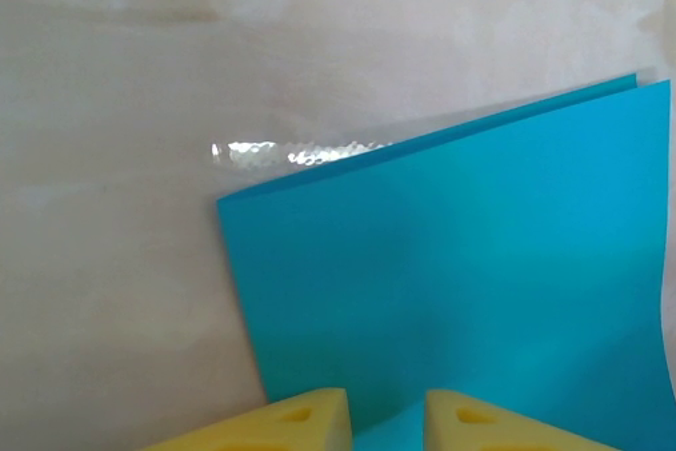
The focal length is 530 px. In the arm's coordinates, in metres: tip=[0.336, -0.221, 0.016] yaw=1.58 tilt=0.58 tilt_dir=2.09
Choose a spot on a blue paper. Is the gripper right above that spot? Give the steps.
Blue paper: pixel (479, 259)
Spot straight below the gripper: (378, 405)
Offset right in the image: about 0.020 m
Offset up in the image: about 0.025 m
Image right, in the arm's axes = (cos(yaw), sin(yaw)) = (cos(1.58), sin(1.58)) = (-0.009, 1.000)
Image up, in the arm's axes = (-sin(yaw), cos(yaw)) = (-1.000, -0.009)
Move = offset right * image right + offset up * image up = 0.020 * (-0.009, 1.000) + 0.025 * (-1.000, -0.009) = (-0.025, 0.020) m
New position = tip + move = (0.336, -0.221) + (-0.025, 0.020) = (0.311, -0.201) m
Distance to move = sqrt((-0.025)^2 + 0.020^2) = 0.032 m
Lined up (within 0.02 m)? 0.032 >= 0.02, so no
